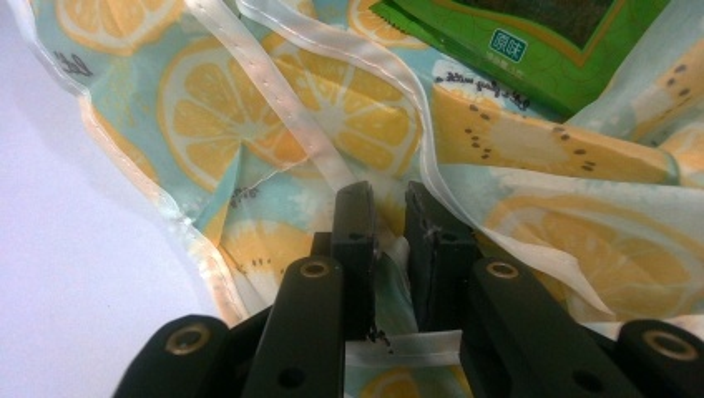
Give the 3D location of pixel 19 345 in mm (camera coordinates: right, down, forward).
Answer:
(-94, 42, 102)

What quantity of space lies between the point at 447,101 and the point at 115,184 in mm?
107

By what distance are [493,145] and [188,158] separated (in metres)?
0.099

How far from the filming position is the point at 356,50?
0.103 m

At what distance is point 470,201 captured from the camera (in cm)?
9.7

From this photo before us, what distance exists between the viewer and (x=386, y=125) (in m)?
0.112

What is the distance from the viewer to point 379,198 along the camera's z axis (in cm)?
10.9

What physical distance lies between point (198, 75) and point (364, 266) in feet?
0.269

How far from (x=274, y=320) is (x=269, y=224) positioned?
2.02 inches

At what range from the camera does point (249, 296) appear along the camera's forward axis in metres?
0.096

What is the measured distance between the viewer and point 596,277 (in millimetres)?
92

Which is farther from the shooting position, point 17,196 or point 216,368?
point 17,196

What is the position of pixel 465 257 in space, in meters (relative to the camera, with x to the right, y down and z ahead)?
(0.024, 0.012, 0.074)

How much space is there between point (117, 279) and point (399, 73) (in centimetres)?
10.6

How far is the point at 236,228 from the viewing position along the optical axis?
0.106 metres

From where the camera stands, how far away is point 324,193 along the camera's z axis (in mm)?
110

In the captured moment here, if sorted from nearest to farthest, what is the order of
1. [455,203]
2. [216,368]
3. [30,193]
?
[216,368]
[455,203]
[30,193]

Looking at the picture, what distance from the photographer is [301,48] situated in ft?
0.409

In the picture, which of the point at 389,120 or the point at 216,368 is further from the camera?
the point at 389,120

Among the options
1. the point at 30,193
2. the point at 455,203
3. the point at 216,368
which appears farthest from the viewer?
the point at 30,193

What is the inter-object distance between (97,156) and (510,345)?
0.143 metres

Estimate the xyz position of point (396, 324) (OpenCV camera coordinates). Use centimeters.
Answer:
(1.1, 3.1, 8.9)
